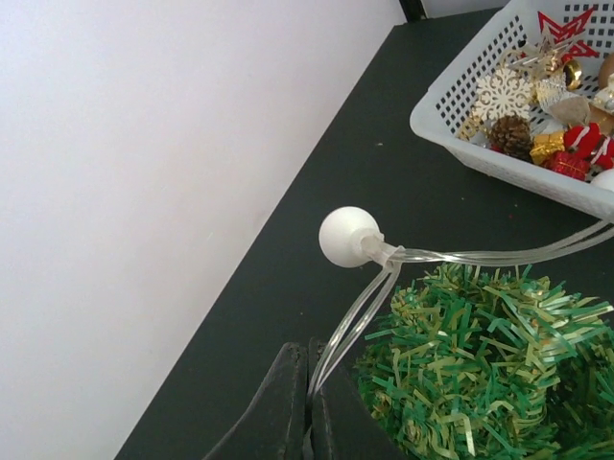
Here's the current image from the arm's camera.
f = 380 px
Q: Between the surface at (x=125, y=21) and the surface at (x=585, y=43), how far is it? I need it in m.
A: 0.572
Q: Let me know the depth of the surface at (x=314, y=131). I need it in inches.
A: 28.1
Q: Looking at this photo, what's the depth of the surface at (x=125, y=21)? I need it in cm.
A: 45.9
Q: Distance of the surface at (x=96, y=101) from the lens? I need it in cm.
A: 45.9
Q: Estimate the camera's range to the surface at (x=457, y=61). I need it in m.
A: 0.474
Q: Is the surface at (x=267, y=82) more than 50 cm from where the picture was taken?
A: Yes.
